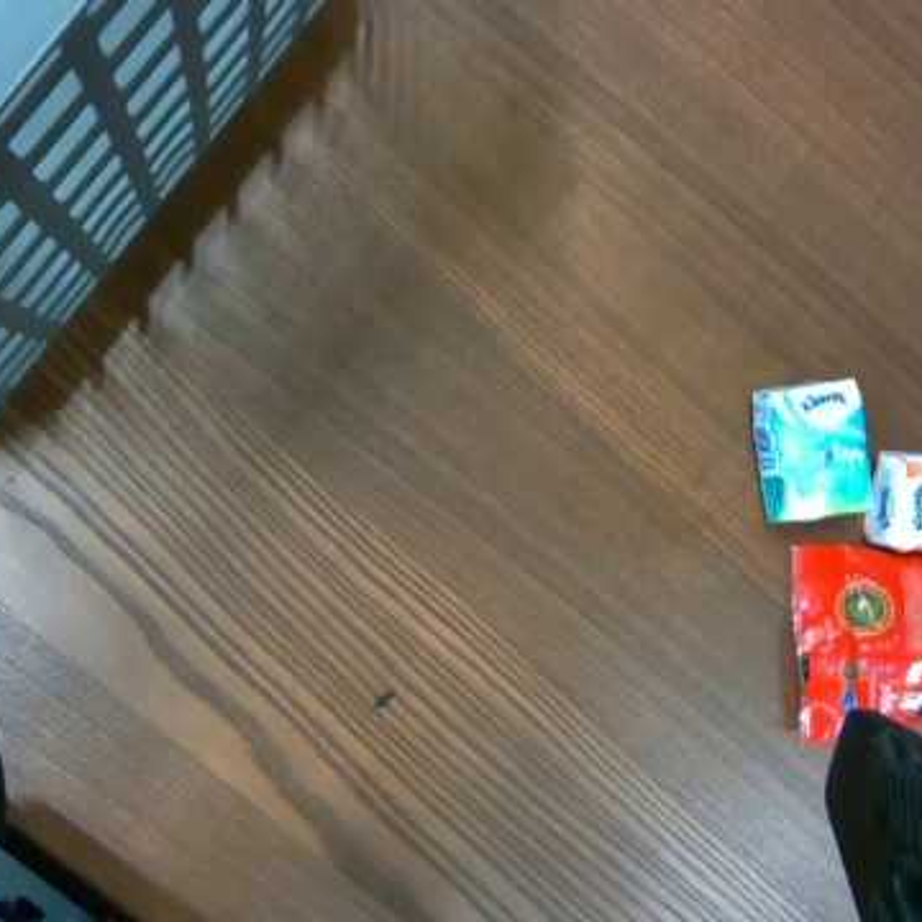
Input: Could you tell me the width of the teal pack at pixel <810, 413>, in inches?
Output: 2.2 inches
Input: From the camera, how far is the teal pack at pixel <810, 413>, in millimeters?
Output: 438 millimeters
